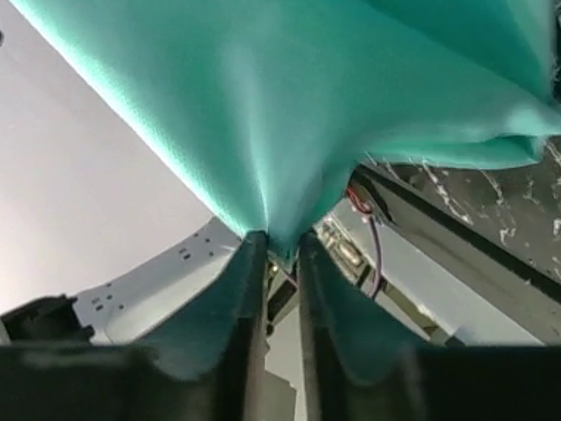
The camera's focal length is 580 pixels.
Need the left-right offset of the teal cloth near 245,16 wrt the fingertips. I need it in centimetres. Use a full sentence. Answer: The lateral shift required before the jaws line up with the teal cloth near 245,16 is 1.1 centimetres left.
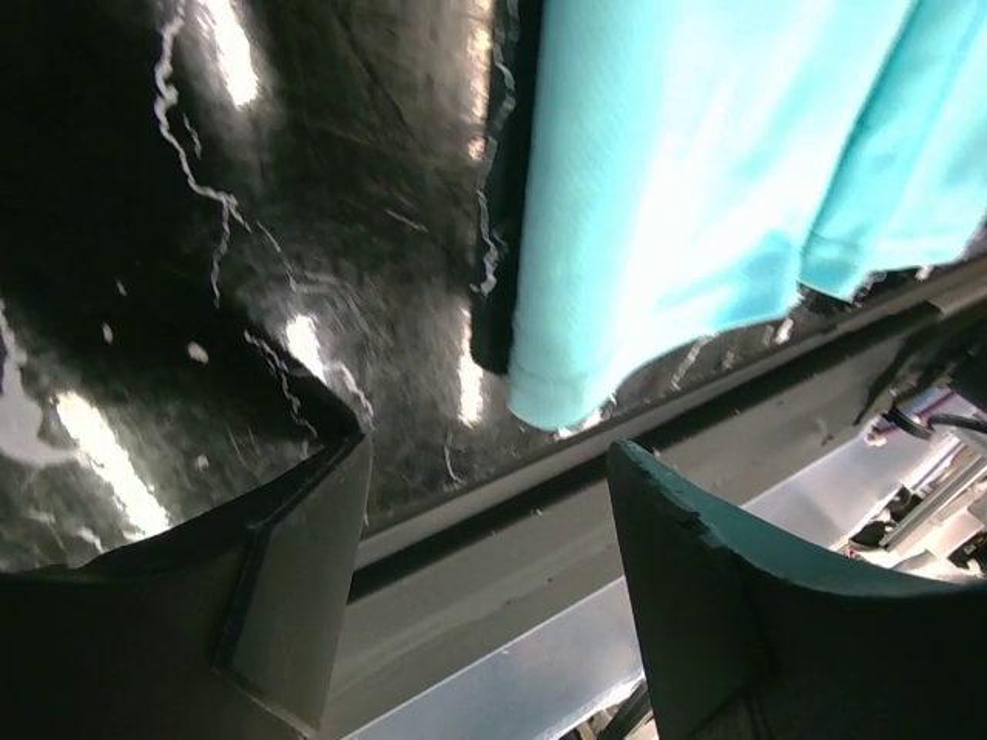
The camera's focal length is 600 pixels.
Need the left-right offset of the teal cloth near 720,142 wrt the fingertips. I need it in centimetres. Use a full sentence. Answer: The lateral shift required before the jaws line up with the teal cloth near 720,142 is 5.5 centimetres right.
